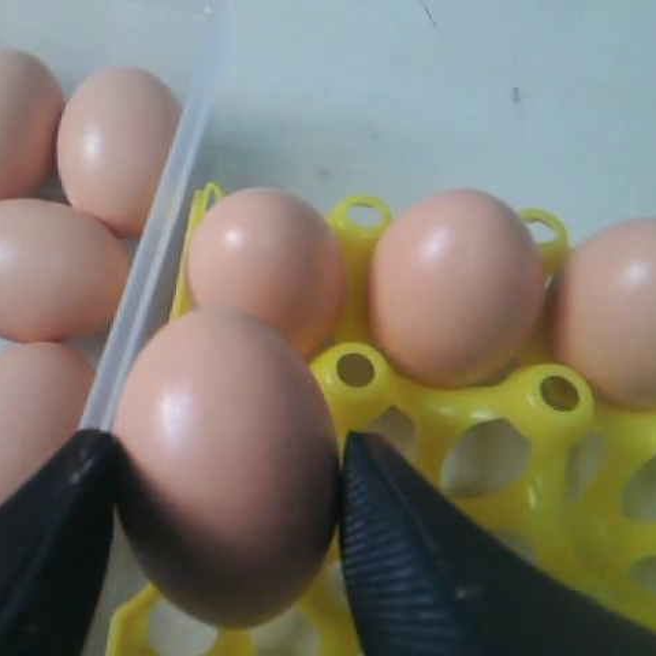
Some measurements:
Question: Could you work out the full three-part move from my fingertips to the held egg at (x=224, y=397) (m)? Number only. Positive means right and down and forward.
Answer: (-0.001, -0.020, -0.007)

